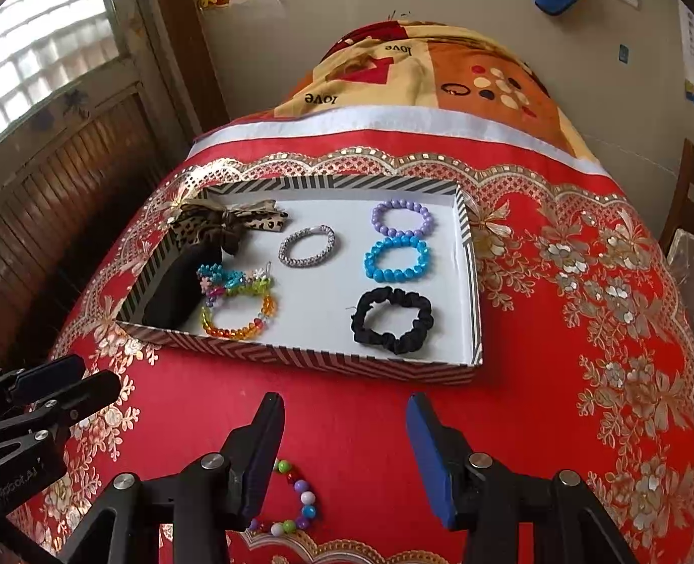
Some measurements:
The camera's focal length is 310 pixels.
1. Please identify which of the spot at (530, 386) and the spot at (150, 323) is nearest the camera.
the spot at (530, 386)
2. Let me know the depth of the spot at (372, 122). [inches]
about 15.7 inches
3. Range to the spot at (153, 262) in inches?
about 11.9 inches
4. Can you tell how far the spot at (131, 283) is from the camera in inches?
about 13.1 inches
